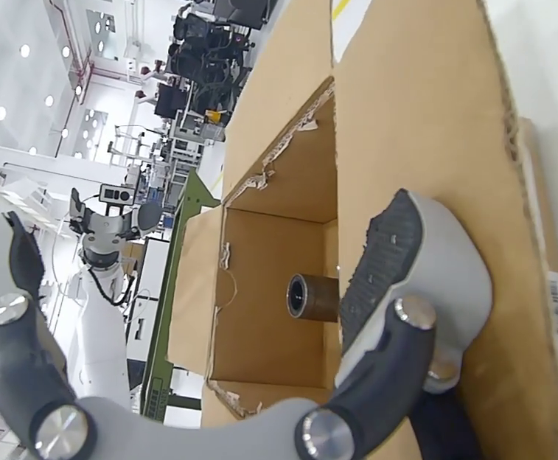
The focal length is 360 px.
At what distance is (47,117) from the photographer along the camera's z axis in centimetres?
595.6

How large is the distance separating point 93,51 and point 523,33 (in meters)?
7.852

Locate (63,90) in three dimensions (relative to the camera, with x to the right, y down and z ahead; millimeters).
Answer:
(-4332, -2802, 6132)

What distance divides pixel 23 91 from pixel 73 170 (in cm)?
189.0

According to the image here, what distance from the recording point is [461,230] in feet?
0.315

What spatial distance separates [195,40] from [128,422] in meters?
4.399

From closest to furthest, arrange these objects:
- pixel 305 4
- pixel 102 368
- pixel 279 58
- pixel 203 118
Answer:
1. pixel 305 4
2. pixel 279 58
3. pixel 102 368
4. pixel 203 118

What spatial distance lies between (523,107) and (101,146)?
23.569 ft

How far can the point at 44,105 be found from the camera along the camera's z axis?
5.868 m

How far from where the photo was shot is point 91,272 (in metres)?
0.565

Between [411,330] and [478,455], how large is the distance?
3.2 cm

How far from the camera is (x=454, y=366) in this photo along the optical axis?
8.7 cm

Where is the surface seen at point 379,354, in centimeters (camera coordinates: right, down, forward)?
(1.9, 2.5, 7.6)

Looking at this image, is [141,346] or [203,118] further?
[203,118]

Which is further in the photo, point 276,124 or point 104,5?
point 104,5

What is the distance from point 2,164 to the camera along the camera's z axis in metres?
4.827

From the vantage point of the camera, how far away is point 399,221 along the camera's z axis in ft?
0.325

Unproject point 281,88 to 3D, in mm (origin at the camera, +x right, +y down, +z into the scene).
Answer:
(2, -127, 311)

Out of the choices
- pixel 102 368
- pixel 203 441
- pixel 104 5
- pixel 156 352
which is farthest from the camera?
pixel 104 5

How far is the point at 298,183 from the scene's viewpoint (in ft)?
1.292

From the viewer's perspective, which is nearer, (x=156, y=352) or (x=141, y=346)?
(x=156, y=352)

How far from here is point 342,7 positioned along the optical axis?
6.760ft
